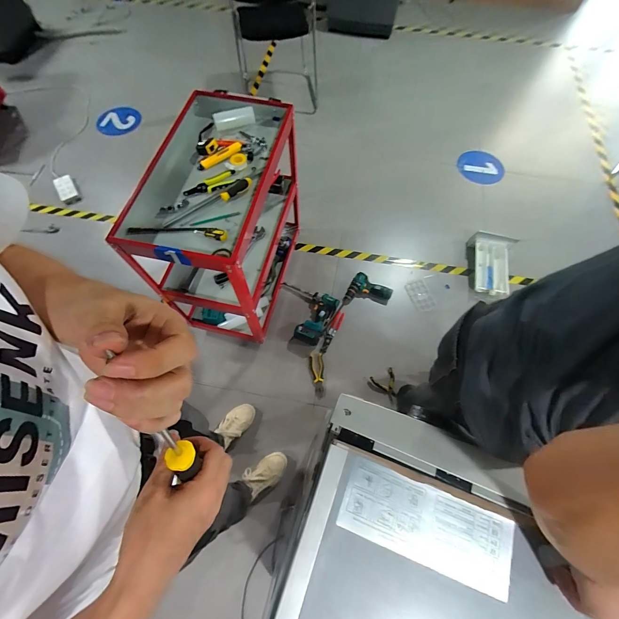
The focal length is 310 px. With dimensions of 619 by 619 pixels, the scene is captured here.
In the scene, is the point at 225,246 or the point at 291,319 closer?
the point at 225,246

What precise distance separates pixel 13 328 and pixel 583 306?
19.63 inches

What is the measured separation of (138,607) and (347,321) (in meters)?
1.26

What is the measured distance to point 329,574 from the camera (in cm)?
43.0

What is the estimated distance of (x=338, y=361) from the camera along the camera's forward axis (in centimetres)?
137.3

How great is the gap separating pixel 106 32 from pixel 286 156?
3.638ft

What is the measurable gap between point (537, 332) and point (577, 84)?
1.63m

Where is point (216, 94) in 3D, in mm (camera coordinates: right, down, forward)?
(-267, -615, 872)

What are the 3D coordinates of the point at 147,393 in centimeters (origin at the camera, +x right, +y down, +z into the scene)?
(-9.3, 4.8, 17.6)

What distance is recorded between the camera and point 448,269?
1.48 meters

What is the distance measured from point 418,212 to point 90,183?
5.086ft

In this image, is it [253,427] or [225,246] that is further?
[253,427]

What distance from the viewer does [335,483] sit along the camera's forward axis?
47.5 centimetres

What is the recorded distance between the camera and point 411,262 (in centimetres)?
152.4

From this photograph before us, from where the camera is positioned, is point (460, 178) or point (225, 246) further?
point (460, 178)

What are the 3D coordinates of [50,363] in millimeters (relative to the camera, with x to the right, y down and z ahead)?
(-217, 45, 255)

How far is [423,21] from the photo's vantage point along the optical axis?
1124 millimetres

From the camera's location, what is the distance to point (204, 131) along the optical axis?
876mm

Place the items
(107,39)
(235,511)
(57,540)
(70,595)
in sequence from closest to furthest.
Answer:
(57,540), (70,595), (235,511), (107,39)

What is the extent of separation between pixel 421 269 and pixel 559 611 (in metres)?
1.27

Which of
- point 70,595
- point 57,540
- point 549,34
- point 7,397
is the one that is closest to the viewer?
point 7,397

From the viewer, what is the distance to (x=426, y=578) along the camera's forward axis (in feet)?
1.40

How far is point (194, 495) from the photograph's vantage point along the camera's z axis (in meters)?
0.28
